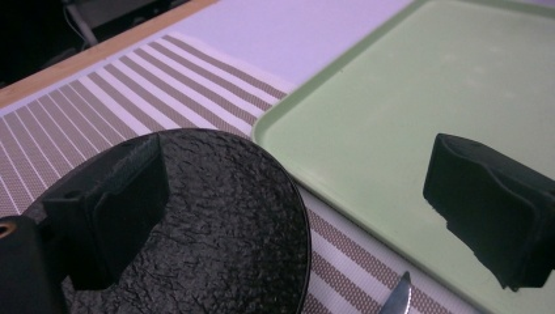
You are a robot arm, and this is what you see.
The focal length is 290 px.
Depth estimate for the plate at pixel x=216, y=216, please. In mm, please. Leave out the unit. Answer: 202
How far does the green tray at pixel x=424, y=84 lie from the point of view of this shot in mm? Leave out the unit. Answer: 283
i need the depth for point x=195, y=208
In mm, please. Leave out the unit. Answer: 208
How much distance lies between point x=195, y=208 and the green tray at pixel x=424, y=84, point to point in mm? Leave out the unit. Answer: 247
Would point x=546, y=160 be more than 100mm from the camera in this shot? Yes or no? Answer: yes
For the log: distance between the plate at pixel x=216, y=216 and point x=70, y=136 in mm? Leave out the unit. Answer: 198
